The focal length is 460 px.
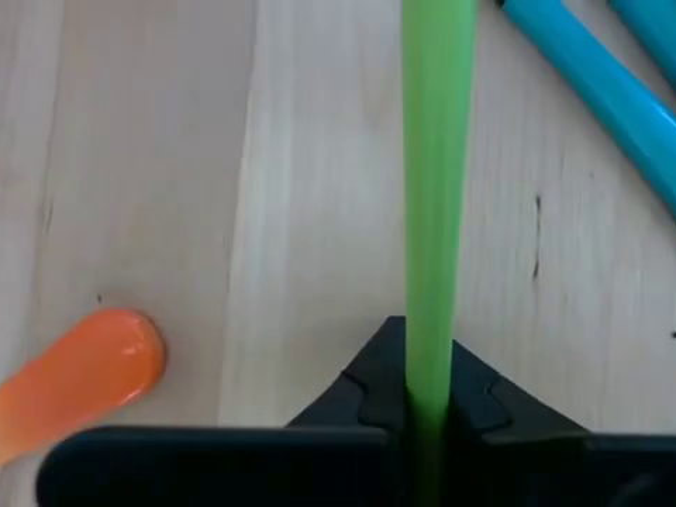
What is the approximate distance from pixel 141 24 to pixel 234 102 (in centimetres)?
2.7

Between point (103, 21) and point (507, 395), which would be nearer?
point (507, 395)

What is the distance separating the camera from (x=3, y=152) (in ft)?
0.35

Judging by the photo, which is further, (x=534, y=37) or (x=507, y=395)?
(x=534, y=37)

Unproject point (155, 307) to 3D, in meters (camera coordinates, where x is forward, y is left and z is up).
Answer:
(0.106, 0.041, -0.012)

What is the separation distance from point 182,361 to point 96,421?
25 millimetres

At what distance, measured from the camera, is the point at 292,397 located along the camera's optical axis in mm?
105

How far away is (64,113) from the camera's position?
0.348 feet

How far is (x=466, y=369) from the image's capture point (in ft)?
0.25

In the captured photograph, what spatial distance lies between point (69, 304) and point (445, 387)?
8.6 cm

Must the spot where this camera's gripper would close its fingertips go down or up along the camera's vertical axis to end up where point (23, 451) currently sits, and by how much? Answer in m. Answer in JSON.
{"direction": "down", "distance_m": 0.024}

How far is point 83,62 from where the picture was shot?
0.347 feet

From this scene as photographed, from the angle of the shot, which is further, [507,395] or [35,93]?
[35,93]

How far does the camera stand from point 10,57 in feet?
0.35

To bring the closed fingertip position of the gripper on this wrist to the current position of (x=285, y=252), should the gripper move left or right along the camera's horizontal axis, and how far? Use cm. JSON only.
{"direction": "left", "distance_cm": 2.8}

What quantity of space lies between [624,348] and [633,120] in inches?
2.10

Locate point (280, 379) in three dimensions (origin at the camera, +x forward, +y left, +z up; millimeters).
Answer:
(106, 13, -29)

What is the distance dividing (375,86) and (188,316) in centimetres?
6.8

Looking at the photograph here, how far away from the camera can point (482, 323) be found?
0.10 meters

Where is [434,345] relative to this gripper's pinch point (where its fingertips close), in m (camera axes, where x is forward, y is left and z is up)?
(-0.037, 0.000, 0.005)

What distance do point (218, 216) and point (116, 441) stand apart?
0.244 feet

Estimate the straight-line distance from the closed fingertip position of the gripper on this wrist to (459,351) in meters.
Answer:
0.03

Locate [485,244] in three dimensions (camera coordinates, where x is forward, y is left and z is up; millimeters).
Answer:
(105, -35, 2)

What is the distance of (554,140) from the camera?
105mm

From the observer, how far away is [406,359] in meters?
0.08
